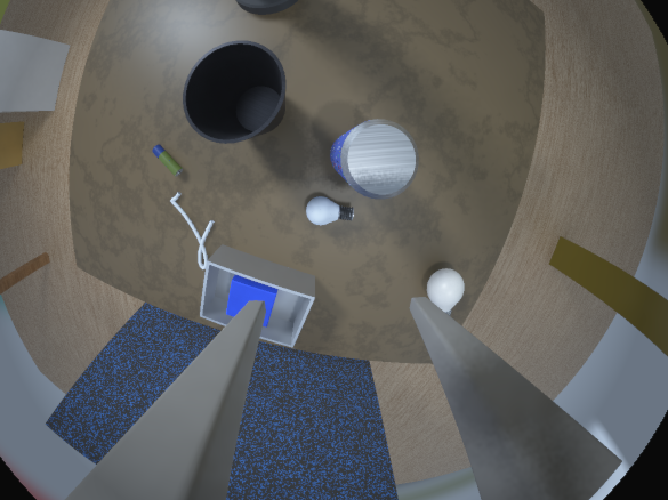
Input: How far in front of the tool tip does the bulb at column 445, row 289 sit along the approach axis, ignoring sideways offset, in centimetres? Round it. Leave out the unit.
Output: 14
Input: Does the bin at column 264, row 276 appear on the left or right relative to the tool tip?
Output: left
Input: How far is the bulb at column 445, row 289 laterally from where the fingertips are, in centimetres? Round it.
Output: right by 15
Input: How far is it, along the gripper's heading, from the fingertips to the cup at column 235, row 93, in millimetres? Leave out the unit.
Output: 172
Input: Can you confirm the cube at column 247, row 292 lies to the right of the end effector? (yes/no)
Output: No
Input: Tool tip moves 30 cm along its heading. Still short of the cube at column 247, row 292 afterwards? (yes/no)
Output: No
